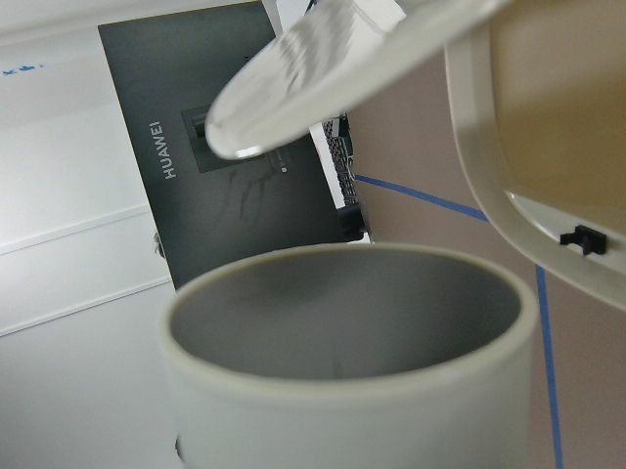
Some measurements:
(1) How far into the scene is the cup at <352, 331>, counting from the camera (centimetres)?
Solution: 14.0 centimetres
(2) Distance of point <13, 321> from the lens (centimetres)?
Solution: 246.4 centimetres
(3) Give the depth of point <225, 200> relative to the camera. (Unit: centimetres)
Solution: 80.7 centimetres
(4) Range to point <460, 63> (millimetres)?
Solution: 184 millimetres
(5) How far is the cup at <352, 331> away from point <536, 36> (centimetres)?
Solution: 14.4 centimetres
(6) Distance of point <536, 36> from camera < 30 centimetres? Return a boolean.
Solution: true
